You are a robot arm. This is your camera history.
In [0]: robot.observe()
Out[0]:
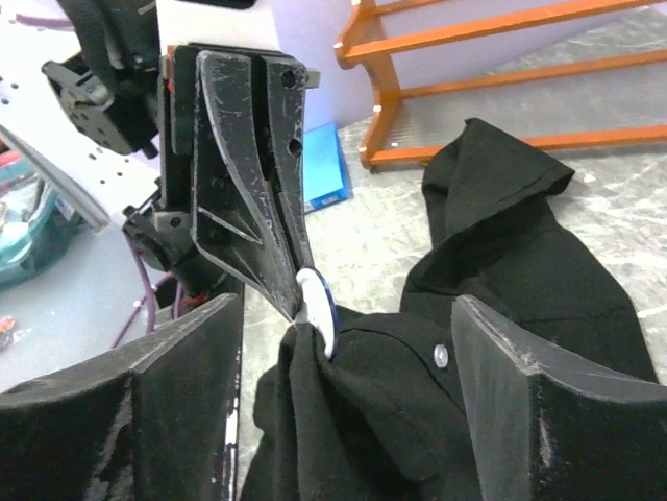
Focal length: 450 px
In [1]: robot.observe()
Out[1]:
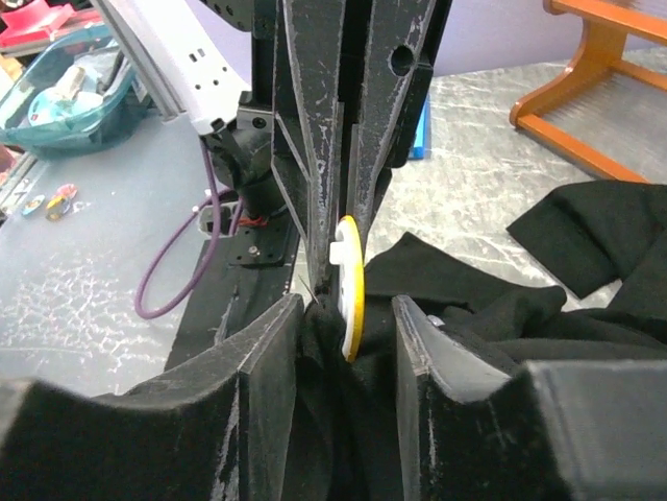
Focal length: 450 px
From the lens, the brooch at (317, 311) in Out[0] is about 190 millimeters away.
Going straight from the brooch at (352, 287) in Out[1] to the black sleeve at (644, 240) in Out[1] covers 412 millimeters.
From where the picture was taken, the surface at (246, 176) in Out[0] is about 209 millimeters away.
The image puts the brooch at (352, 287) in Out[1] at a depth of 123 millimeters.
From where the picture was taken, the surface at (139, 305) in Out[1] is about 547 millimeters away.
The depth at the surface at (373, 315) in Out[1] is 450 millimeters.
